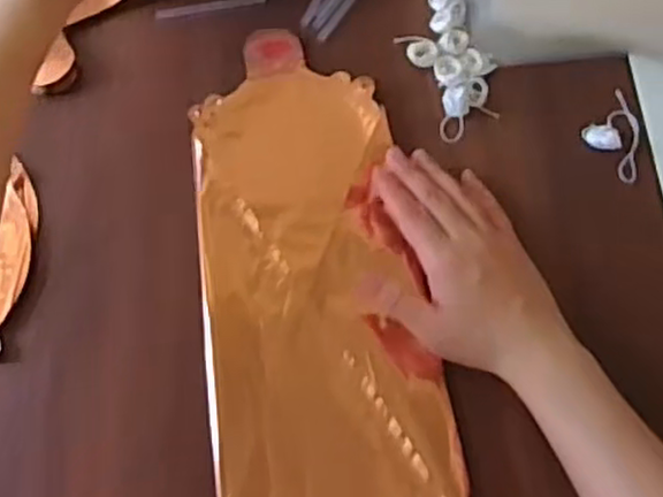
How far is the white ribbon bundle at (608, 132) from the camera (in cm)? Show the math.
Opposite edges: (583, 128), (636, 182)
Actual span: about 5.2 cm
Span in the image = sqrt((636 - 583)^2 + (182 - 128)^2) = 76 px
Focal length: about 790 px
Distance from the camera = focal length * actual span / span in the image = 790 * 5.2 / 76 = 54.1 cm
